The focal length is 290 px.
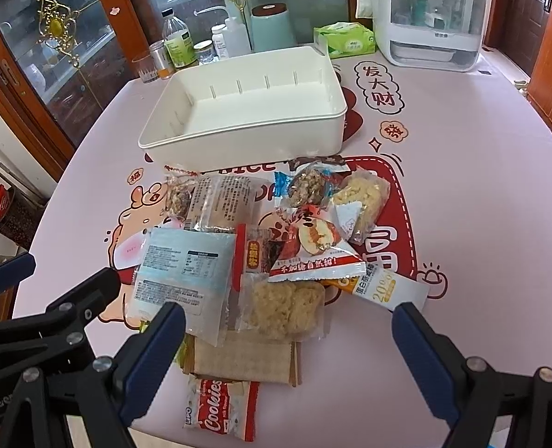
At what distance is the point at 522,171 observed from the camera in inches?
13.62

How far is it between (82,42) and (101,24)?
0.947ft

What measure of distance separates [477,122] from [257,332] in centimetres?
52.9

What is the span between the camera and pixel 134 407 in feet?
0.209

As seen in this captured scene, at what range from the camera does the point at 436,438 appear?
0.198m

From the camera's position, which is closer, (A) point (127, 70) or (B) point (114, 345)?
(B) point (114, 345)

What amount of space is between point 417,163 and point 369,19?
47.7 cm

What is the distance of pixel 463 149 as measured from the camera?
0.389 meters

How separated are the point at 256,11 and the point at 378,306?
2.256 ft

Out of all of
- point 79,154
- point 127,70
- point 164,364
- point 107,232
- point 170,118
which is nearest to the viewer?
point 164,364

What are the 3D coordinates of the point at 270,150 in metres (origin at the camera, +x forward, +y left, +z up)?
(0.403, 0.009, 0.106)

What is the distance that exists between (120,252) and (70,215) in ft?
0.673

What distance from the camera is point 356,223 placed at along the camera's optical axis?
0.320 metres

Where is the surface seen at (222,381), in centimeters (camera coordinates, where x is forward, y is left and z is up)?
(27.0, 6.0, -17.1)

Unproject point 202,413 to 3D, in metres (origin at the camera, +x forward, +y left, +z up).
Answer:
(0.244, 0.081, -0.201)

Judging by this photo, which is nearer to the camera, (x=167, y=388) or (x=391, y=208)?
(x=167, y=388)

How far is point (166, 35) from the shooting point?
595 millimetres

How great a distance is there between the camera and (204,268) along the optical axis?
309 millimetres

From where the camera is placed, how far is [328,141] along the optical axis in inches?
15.24

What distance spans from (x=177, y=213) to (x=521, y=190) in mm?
542

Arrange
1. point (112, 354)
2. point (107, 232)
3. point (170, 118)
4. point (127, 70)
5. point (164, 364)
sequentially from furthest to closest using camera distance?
point (127, 70) → point (170, 118) → point (107, 232) → point (112, 354) → point (164, 364)

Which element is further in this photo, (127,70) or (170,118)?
(127,70)

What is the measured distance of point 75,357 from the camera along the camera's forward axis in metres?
0.077
